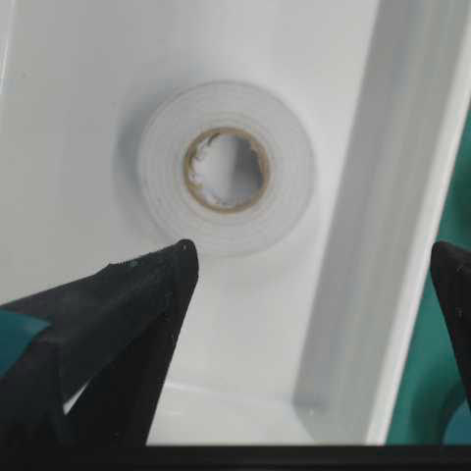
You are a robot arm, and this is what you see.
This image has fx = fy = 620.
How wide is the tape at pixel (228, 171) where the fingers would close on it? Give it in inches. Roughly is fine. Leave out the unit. 3
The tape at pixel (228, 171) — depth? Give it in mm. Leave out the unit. 274
